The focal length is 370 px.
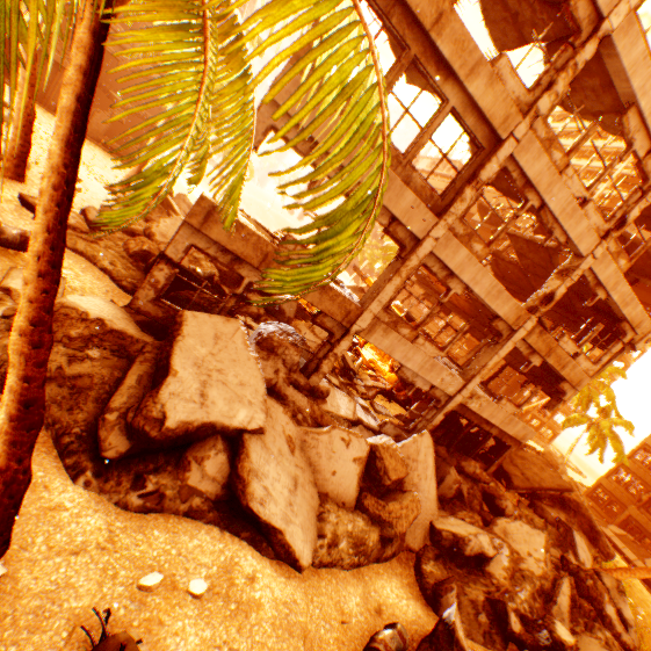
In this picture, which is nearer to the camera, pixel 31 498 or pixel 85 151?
pixel 31 498

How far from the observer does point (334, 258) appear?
2.47 m

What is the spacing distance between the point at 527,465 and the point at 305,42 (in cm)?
2002

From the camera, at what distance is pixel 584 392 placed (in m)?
30.4

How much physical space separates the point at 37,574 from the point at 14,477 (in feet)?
6.21

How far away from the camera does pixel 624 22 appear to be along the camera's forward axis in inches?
333

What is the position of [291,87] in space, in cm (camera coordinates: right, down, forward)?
(-64, -465, 743)

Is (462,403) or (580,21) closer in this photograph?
(580,21)

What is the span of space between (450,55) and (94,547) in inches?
425

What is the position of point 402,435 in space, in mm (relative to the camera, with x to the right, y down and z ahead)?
(2625, 3765, 12440)

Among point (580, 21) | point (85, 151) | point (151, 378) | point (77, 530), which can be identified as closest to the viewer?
point (77, 530)

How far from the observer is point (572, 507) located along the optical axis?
56.5 feet

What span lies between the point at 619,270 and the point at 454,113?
8.17m

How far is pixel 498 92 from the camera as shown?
844 centimetres

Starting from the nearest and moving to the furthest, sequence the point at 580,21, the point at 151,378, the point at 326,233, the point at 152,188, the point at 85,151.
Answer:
1. the point at 326,233
2. the point at 152,188
3. the point at 151,378
4. the point at 580,21
5. the point at 85,151

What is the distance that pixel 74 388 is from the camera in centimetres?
687

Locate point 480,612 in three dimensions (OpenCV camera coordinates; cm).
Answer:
(372, 685, 854)

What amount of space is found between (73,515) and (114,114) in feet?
91.8

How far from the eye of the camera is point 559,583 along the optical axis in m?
9.96

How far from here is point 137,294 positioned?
8525mm

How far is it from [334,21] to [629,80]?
1095 cm

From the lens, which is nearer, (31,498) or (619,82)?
(31,498)

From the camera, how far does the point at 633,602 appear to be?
17.2 metres
